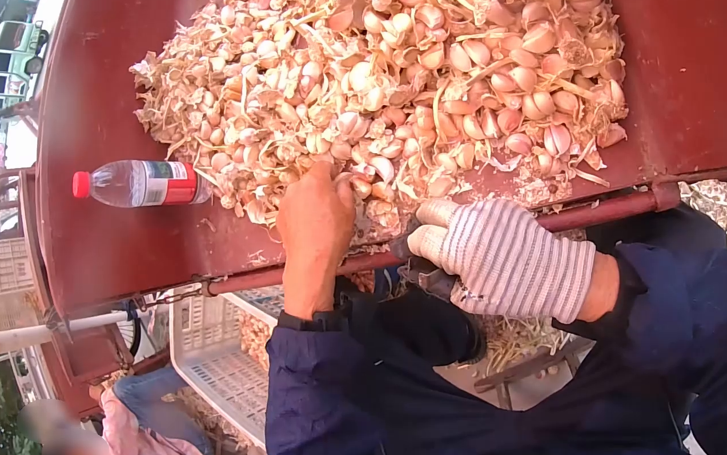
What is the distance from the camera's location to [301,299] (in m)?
0.29

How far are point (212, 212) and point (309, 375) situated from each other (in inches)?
13.77

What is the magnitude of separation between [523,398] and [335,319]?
61.8 centimetres

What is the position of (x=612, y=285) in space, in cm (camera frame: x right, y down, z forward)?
(16.8, 4.1, 19.4)

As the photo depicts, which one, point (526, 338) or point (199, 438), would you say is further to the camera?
point (199, 438)

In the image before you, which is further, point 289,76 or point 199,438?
point 199,438

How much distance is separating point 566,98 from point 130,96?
1.985 ft

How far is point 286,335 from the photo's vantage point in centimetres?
27.5

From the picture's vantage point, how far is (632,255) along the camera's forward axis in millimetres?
189

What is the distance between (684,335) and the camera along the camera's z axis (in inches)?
6.20

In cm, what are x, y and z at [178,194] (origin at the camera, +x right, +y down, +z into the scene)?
(-27.0, -4.6, 45.8)

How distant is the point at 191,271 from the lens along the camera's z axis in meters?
0.52

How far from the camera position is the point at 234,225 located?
19.49 inches

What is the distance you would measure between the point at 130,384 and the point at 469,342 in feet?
3.51

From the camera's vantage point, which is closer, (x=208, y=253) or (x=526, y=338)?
(x=208, y=253)

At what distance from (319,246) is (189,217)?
1.081 feet

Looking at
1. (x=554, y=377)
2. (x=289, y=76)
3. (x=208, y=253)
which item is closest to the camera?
(x=289, y=76)

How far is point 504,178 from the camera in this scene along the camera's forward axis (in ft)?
1.00

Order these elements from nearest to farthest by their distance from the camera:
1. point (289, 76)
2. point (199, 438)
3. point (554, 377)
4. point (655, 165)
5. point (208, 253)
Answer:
point (655, 165) < point (289, 76) < point (208, 253) < point (554, 377) < point (199, 438)

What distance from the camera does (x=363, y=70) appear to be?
1.030 feet

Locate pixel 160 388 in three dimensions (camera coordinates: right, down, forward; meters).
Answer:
(-0.726, 0.558, 0.992)

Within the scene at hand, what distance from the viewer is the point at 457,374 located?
2.473 ft

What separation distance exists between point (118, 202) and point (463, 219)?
1.490 feet
